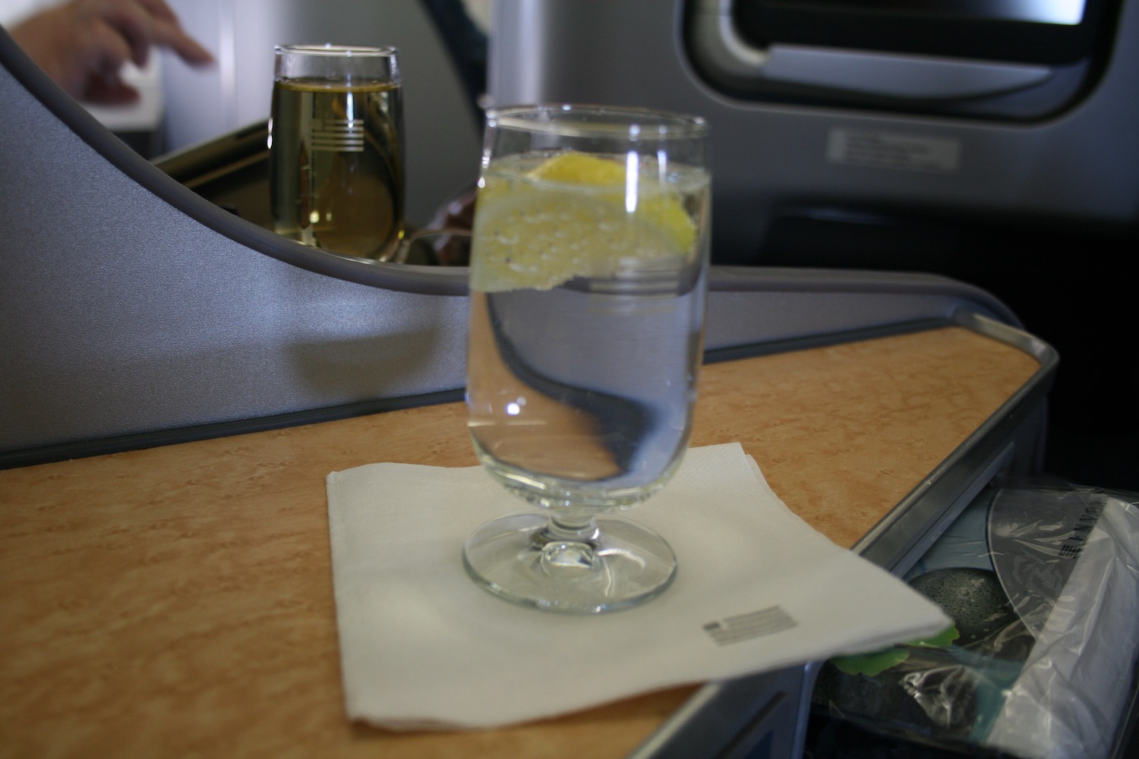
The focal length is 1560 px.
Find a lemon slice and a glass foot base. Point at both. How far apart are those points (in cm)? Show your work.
Lemon slice: at (571, 223), depth ≈ 39.4 cm
Glass foot base: at (569, 562), depth ≈ 43.1 cm
Difference across the image ≈ 9.0 cm
Depth difference = 43.1 - 39.4 = 3.7 cm
Distance = √(difference across the image² + depth difference²) = √(9.0² + 3.7²) = 9.7 cm
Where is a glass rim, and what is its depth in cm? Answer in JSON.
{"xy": [603, 121], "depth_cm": 42.1}
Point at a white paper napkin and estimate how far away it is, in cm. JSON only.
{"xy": [587, 658], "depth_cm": 38.9}
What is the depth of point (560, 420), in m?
0.408
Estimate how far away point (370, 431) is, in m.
0.537
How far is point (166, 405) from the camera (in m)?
0.506
